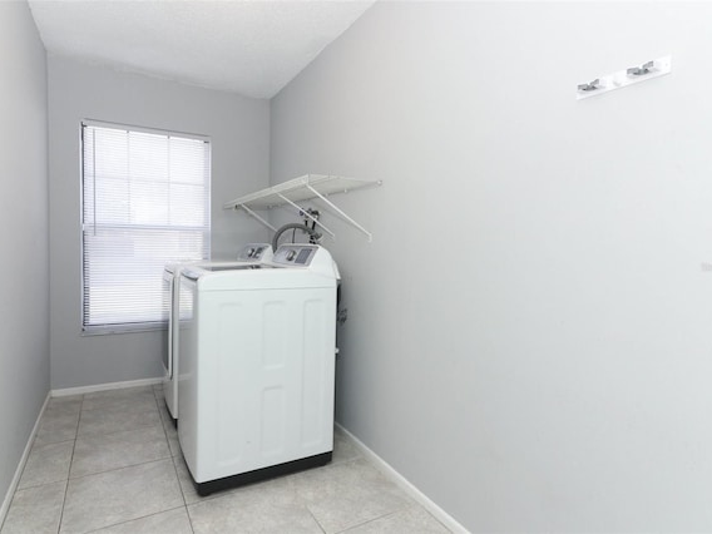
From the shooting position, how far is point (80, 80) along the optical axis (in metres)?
3.27

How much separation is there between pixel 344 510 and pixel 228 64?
312 centimetres

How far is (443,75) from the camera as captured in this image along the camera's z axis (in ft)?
6.36

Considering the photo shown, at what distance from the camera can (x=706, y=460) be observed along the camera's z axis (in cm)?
111

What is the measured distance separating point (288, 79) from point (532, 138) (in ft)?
8.44

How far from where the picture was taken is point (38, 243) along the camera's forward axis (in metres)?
2.81

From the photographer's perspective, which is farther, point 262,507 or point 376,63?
point 376,63

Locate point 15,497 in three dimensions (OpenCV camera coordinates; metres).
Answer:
(-1.65, 1.11, 2.00)

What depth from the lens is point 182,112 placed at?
3.64 m

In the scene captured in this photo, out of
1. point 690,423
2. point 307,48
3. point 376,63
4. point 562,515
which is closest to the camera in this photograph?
point 690,423

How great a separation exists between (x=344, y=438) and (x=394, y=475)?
559 mm

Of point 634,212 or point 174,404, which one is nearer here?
point 634,212

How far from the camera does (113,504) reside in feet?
6.49

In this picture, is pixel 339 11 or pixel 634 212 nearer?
pixel 634 212

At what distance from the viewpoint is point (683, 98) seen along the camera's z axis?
3.72ft

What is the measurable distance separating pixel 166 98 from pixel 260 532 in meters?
3.35

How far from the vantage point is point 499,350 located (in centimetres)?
167

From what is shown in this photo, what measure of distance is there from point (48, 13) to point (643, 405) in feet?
11.9

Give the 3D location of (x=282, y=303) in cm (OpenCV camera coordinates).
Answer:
(-38, 19, 220)

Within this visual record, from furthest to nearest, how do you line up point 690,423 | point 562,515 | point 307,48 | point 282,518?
point 307,48 → point 282,518 → point 562,515 → point 690,423

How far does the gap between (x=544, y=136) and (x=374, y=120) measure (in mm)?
1154

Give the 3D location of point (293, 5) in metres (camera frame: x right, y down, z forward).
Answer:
(-0.36, -1.51, 2.43)

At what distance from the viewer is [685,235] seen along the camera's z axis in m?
1.14
